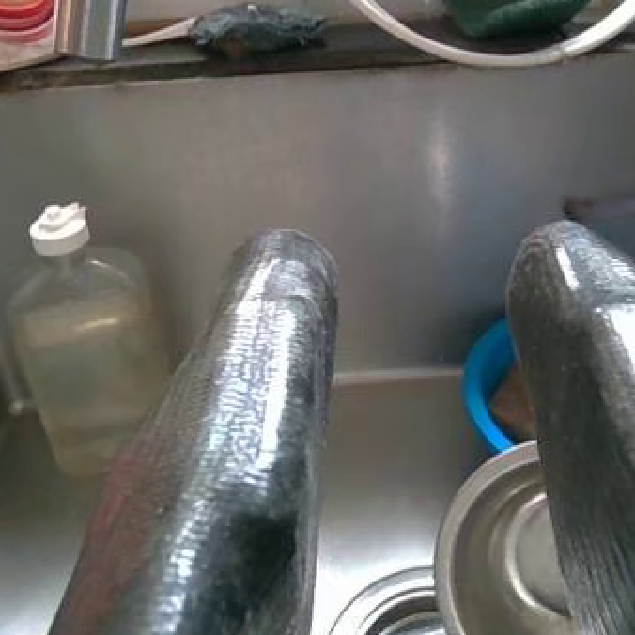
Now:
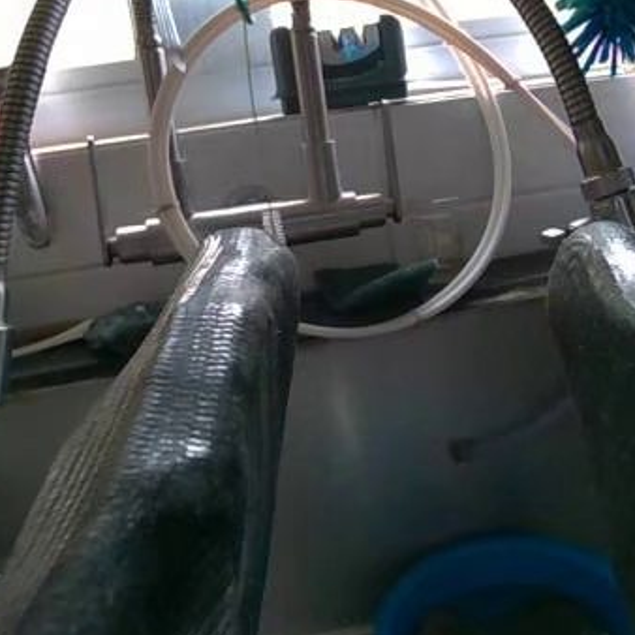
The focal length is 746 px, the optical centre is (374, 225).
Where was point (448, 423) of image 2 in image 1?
[570, 179]
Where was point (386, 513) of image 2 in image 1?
[487, 263]
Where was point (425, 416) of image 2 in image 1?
[547, 167]
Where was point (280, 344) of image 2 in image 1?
on the gripper
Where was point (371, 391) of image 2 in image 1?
[493, 132]
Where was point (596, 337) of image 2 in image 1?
on the gripper
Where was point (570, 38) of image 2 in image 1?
out of view
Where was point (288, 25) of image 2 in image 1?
out of view
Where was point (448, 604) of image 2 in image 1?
hidden
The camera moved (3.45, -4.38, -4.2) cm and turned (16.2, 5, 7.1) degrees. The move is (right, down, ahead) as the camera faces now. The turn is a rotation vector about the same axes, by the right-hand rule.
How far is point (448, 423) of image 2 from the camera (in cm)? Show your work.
Match in image 1: (570, 179)
Lens distortion: small
With the camera's turn undone = (570, 179) rotated by (-16.2, -5, -7.1) degrees = (511, 371)
Parallax in x = 511 − 448 = 63 px
Pixels from centre = 511 − 374 = 137 px
Depth = (focal length × move right − pixels from centre × move ahead) / parallax = (746 × 3.45 − 137 × (-4.2)) / 63 = (2573.7 − (-575.4)) / 63 = 3149.1 / 63 = 50.0 cm
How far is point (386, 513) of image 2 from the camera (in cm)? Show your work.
Match in image 1: (487, 263)
Lens distortion: small
With the camera's turn undone = (487, 263) rotated by (-16.2, -5, -7.1) degrees = (443, 470)
Parallax in x = 443 − 386 = 57 px
Pixels from centre = 443 − 374 = 69 px
Depth = (focal length × move right − pixels from centre × move ahead) / parallax = (746 × 3.45 − 69 × (-4.2)) / 57 = (2573.7 − (-289.8)) / 57 = 2863.5 / 57 = 50.2 cm
